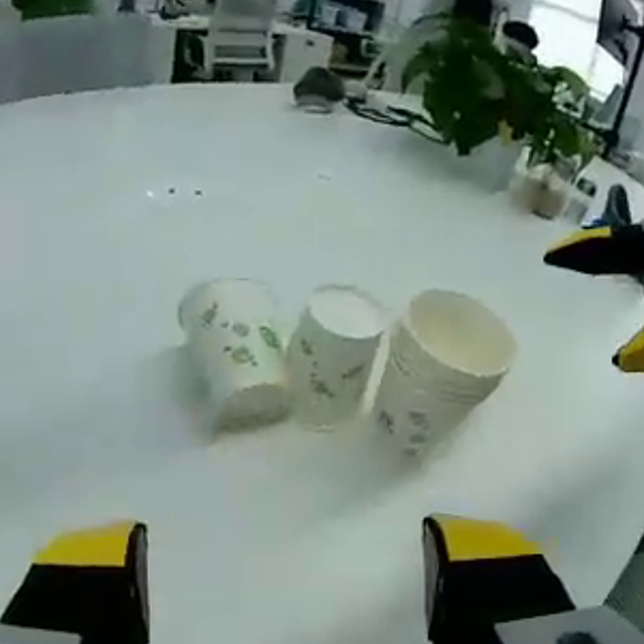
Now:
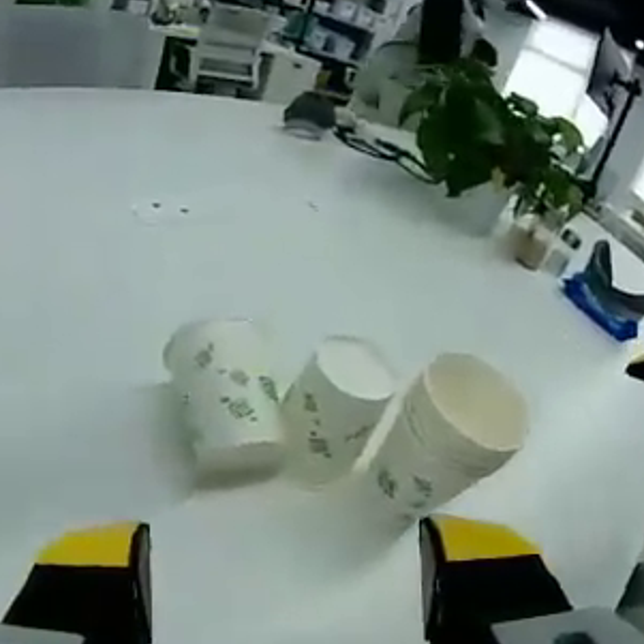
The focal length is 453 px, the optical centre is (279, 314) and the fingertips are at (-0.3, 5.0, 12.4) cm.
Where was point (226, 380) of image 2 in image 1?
[229, 333]
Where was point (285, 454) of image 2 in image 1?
[291, 398]
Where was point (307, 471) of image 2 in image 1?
[312, 413]
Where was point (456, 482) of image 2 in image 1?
[450, 413]
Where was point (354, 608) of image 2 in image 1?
[361, 542]
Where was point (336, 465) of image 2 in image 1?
[339, 405]
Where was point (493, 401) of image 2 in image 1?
[476, 330]
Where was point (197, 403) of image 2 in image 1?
[205, 357]
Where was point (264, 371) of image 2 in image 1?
[263, 322]
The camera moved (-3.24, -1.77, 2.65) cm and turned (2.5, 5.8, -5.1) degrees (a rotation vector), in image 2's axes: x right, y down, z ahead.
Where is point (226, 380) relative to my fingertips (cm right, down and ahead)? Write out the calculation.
Match in image 1: (229, 333)
Lens distortion: small
Without the rotation = (229, 333) rotated by (-2.5, -5.8, 5.1) degrees = (179, 347)
Disparity in x = 179 - 226 = -47 px
Pixels from centre = 179 - 279 = -100 px
Depth = (focal length * move right - pixels from centre * move ahead) / disparity = (453 * (-3.24) - (-100) * 2.65) / (-47) = (-1467.72 - (-265)) / (-47) = -1202.72 / (-47) = 25.6 cm
Right of the camera = (x - centre x) * depth / focal length = (226 - 279) * 25.6 / 453 = -3.0 cm
Down from the camera = (y - centre y) * depth / focal length = (380 - 314) * 25.6 / 453 = 3.7 cm
From the fingertips = (right, down, depth) - fingertips = (-3.0, 3.7, 25.6) - (-0.3, 5.0, 12.4) = (-2.7, -1.3, 13.2) cm
If I closed now, would that point be between the fingertips? no
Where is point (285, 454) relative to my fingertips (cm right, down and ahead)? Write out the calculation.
Match in image 1: (291, 398)
Lens distortion: small
Without the rotation = (291, 398) rotated by (-2.5, -5.8, 5.1) degrees = (237, 418)
Disparity in x = 237 - 285 = -48 px
Pixels from centre = 237 - 279 = -42 px
Depth = (focal length * move right - pixels from centre * move ahead) / disparity = (453 * (-3.24) - (-42) * 2.65) / (-48) = (-1467.72 - (-111.3)) / (-48) = -1356.42 / (-48) = 28.3 cm
Right of the camera ~ 0.4 cm
Down from the camera ~ 9.1 cm
From the fingertips = (right, down, depth) - fingertips = (0.4, 9.1, 28.3) - (-0.3, 5.0, 12.4) = (0.7, 4.1, 15.9) cm
If I closed now, would that point be between the fingertips? no
